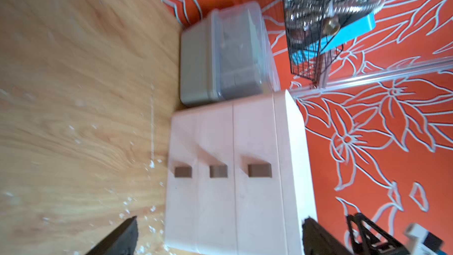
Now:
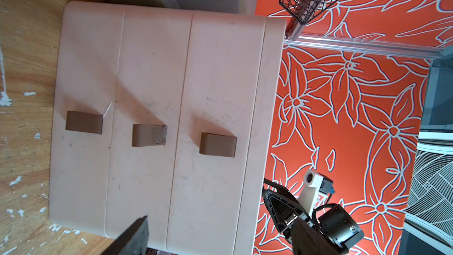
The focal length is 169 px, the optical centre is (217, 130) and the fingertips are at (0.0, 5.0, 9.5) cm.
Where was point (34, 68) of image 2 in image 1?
[161, 147]
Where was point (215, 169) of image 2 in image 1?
[261, 188]
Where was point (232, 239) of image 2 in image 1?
[283, 241]
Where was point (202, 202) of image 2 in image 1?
[257, 213]
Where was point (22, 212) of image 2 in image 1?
[154, 230]
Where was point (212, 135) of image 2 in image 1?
[254, 164]
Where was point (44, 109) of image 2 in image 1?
[164, 168]
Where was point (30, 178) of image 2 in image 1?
[157, 208]
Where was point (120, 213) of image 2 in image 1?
[205, 230]
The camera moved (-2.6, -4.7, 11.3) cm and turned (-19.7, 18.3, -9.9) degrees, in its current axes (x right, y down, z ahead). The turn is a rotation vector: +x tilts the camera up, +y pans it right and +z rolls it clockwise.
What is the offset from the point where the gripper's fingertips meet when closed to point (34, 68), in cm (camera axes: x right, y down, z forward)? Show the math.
Match in image 1: (161, 147)
Lens distortion: small
Without the rotation = (161, 147) rotated by (19.7, -18.3, 9.9) degrees = (90, 67)
Parallax in x = 90 - 34 = 56 px
Pixels from centre = 90 - 217 = -127 px
Depth = (focal length * move right - pixels from centre * move ahead) / parallax = (169 * (-2.6) - (-127) * 11.3) / 56 = (-439.4 - (-1435.1)) / 56 = 995.7 / 56 = 17.8 cm
Right of the camera: about -19.3 cm
Down from the camera: about -6.2 cm
From the fingertips = (right, down, depth) - fingertips = (-19.3, -6.2, 17.8) - (0.0, 5.0, 9.5) = (-19.3, -11.2, 8.3) cm
Between the fingers? no
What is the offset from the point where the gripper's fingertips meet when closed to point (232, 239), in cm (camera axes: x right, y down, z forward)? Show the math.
Match in image 1: (283, 241)
Lens distortion: small
Without the rotation = (283, 241) rotated by (19.7, -18.3, 9.9) degrees = (209, 171)
Parallax in y = 171 - 239 = -68 px
Pixels from centre = 171 - 130 = 41 px
Depth = (focal length * move down - pixels from centre * move ahead) / parallax = (169 * (-4.7) - 41 * 11.3) / (-68) = (-794.3 - 463.3) / (-68) = -1257.6 / (-68) = 18.5 cm
Right of the camera: about 1.6 cm
Down from the camera: about 11.2 cm
From the fingertips = (right, down, depth) - fingertips = (1.6, 11.2, 18.5) - (0.0, 5.0, 9.5) = (1.6, 6.2, 9.0) cm
Between the fingers? no
